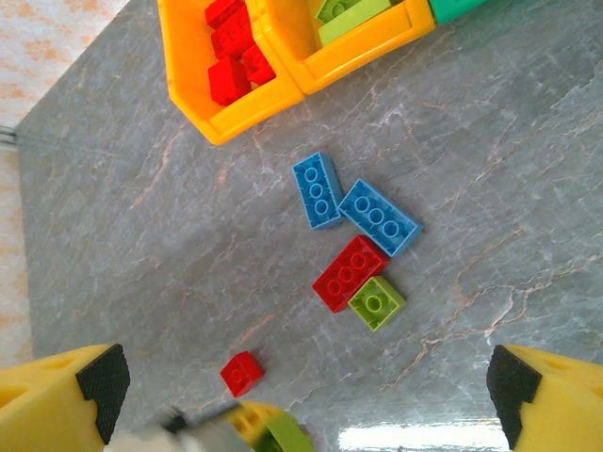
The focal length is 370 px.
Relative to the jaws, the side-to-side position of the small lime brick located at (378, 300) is 6 cm right.
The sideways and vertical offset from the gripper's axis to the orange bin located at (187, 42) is 13 cm left and 7 cm up.
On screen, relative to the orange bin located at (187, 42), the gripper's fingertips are lower.
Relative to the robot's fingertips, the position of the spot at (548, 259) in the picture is higher.
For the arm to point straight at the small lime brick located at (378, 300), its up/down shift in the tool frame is 11 cm down.
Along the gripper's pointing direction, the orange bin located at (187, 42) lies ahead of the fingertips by 36 cm.
